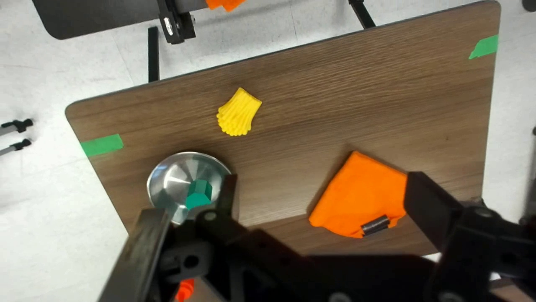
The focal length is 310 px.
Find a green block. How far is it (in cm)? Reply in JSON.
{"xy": [199, 190], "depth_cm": 47.3}
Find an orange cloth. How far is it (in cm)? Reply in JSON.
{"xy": [362, 197], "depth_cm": 53.8}
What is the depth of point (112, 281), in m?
0.082
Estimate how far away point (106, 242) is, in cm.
143.5
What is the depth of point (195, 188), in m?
0.476
